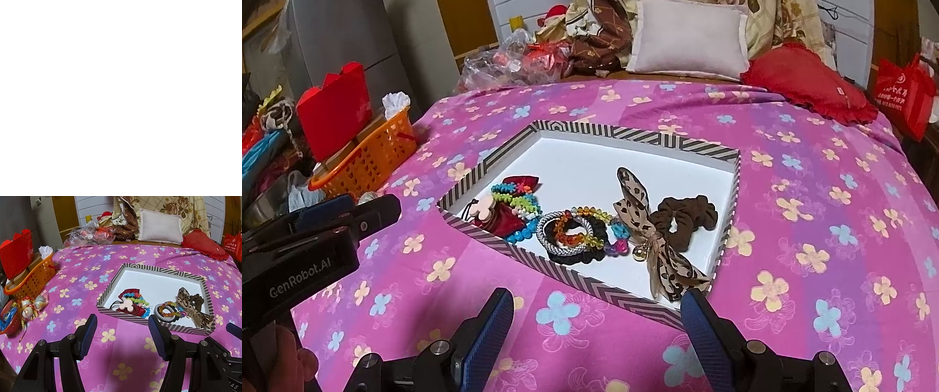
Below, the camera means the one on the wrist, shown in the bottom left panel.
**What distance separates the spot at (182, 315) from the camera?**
256 mm

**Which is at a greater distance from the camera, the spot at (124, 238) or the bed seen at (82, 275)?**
the spot at (124, 238)

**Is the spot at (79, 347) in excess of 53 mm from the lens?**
yes

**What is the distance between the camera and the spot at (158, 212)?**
753 mm

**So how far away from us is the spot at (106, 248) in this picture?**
658 mm

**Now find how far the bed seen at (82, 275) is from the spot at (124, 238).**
561 mm

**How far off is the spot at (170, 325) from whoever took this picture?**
216 mm

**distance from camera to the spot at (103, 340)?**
240 mm

